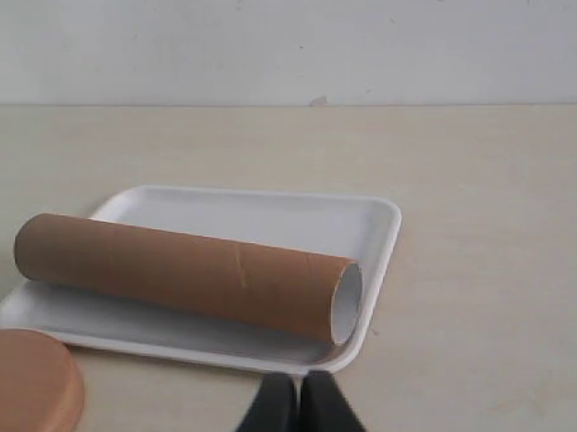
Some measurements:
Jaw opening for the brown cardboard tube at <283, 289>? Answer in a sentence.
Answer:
I'd estimate 49 mm.
